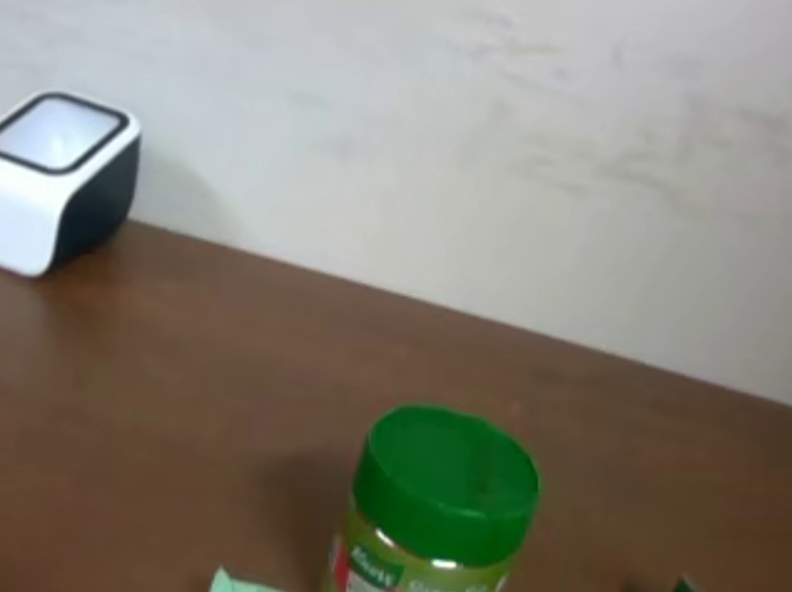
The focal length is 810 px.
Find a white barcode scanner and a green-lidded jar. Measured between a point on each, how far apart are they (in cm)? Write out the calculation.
White barcode scanner: pixel (41, 175), depth ≈ 50.6 cm
Green-lidded jar: pixel (429, 541), depth ≈ 27.4 cm
Offset in the image plane ≈ 27.6 cm
Depth offset = 50.6 − 27.4 = 23.2 cm
Distance = √(offset in the image plane² + depth offset²) = √(27.6² + 23.2²) = 36.1 cm
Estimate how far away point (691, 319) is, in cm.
59.8
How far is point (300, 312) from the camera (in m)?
0.566
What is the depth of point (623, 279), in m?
0.595
